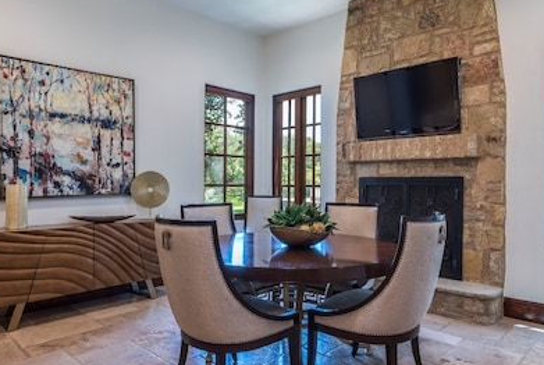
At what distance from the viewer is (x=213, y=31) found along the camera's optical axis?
194 inches

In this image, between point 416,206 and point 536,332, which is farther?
point 416,206

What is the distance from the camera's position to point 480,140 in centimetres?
356

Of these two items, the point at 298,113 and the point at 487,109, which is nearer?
the point at 487,109

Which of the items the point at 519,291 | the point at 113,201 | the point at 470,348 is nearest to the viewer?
the point at 470,348

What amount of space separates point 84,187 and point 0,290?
1114 mm

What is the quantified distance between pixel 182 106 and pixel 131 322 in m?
2.40

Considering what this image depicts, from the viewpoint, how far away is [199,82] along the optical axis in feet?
15.7

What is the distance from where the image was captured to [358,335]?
201 centimetres

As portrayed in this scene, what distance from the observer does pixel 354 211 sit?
10.8 ft

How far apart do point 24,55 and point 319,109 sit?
309cm

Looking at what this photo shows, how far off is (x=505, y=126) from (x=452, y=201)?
78cm

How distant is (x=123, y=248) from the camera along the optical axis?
3.62 meters

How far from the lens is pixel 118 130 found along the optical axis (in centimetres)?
400

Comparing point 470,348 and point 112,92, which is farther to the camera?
point 112,92

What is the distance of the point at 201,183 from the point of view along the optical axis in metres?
4.81

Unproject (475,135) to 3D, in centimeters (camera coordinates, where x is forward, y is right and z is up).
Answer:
(353, 175, 40)

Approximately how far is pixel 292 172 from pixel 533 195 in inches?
106

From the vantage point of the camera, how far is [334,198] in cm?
467

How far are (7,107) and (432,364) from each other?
3.66 metres

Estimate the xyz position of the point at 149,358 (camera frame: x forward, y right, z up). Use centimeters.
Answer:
(260, -78, -112)

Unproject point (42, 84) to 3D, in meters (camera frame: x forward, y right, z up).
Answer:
(3.48, -1.97, 0.84)

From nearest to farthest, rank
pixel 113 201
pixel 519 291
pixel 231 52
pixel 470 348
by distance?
pixel 470 348 < pixel 519 291 < pixel 113 201 < pixel 231 52
